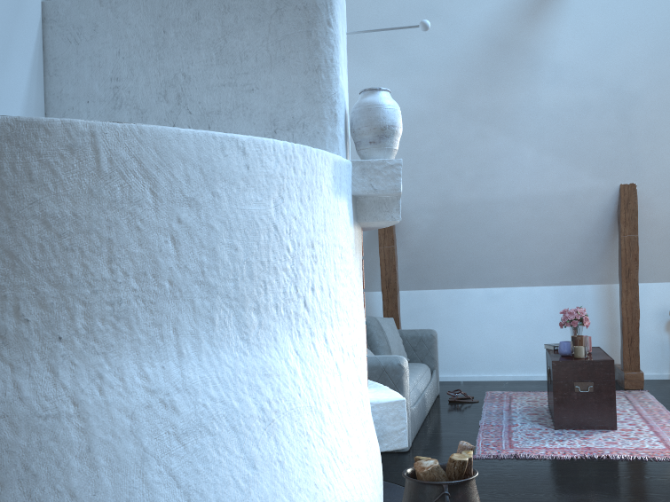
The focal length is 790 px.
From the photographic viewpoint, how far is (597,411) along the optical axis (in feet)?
18.0

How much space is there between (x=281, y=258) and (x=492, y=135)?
16.0 ft

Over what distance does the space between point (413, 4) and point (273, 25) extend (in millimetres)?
3577

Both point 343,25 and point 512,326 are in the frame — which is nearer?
point 343,25

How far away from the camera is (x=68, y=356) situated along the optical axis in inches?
76.6

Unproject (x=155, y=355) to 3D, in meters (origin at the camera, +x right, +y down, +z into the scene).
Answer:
(-0.47, 0.27, 2.05)

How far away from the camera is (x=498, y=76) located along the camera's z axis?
6.55m

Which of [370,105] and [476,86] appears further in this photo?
[476,86]

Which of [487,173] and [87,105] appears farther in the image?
[487,173]

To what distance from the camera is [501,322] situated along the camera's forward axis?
26.3 feet

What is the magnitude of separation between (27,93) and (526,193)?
5144 millimetres

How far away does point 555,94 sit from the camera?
21.6ft

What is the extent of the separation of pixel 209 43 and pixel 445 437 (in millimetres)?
3425

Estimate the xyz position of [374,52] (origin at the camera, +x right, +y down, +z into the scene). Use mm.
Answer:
(326, -1652, 6573)

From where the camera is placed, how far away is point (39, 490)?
1.77 m

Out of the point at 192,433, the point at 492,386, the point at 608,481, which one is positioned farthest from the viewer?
the point at 492,386

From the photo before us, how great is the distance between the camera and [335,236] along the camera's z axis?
2.72m

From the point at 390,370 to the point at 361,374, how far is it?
87.3 inches

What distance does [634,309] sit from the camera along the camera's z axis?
7168 millimetres

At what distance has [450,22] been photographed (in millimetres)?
6313

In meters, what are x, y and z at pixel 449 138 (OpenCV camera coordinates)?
(1.02, -1.00, 7.00)

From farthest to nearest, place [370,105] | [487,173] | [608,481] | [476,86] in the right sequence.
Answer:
1. [487,173]
2. [476,86]
3. [608,481]
4. [370,105]

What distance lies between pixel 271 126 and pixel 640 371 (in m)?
5.49
